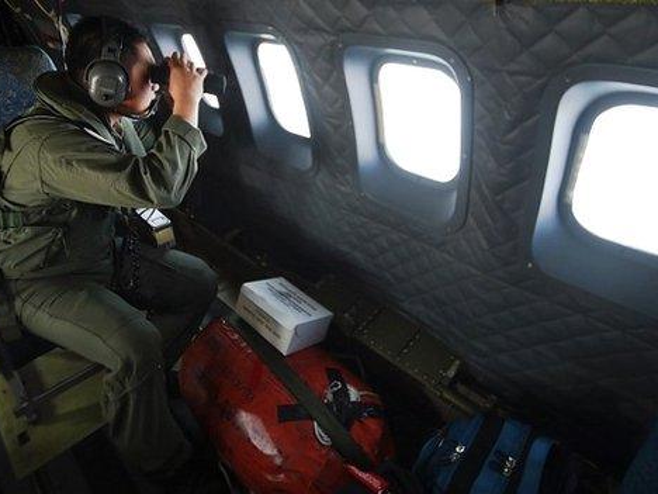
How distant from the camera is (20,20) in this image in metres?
4.25

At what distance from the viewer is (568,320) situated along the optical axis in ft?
7.17

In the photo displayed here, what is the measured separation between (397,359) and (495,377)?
0.56 meters

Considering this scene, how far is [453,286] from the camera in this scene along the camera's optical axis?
102 inches

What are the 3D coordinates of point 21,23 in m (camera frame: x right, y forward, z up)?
(-3.12, 4.29, 2.27)

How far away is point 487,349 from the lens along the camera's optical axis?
2637mm

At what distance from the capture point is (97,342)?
2021 millimetres

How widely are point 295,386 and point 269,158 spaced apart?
5.76 ft

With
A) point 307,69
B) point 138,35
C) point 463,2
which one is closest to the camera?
point 463,2

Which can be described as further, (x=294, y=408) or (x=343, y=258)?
(x=343, y=258)

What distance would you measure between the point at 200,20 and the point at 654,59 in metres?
2.34

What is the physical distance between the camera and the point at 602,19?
1419mm

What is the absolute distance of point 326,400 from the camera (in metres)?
2.38

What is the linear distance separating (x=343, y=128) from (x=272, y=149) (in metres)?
0.93

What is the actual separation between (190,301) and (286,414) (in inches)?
35.9

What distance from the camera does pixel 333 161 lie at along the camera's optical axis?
2840 mm

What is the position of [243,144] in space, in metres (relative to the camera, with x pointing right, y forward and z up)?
(-0.69, 3.57, 0.83)

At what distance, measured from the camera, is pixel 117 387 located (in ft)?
6.63

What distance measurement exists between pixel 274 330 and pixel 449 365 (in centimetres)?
106

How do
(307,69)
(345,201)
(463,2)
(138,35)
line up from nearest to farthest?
(463,2) → (138,35) → (307,69) → (345,201)

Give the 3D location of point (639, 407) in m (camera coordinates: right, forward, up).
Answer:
(1.38, 2.16, -0.72)

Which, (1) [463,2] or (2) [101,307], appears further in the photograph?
(2) [101,307]

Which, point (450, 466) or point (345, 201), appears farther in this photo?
point (345, 201)
